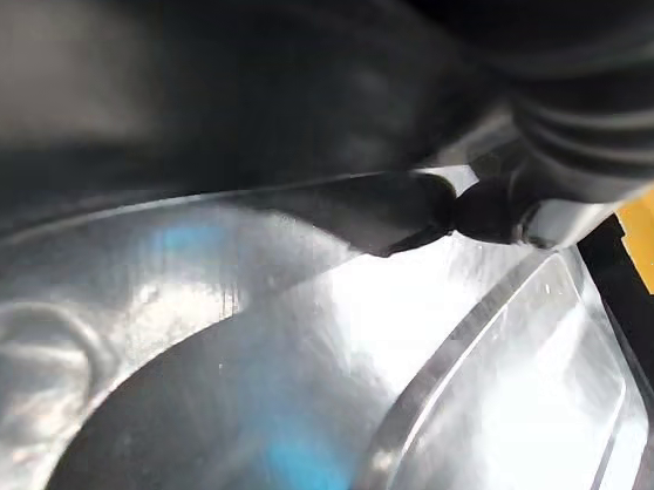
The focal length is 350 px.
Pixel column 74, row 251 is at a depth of 0.065 meters.
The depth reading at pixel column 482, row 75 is 0.067 meters.
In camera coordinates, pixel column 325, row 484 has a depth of 0.079 meters.
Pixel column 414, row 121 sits 0.081 meters from the camera.
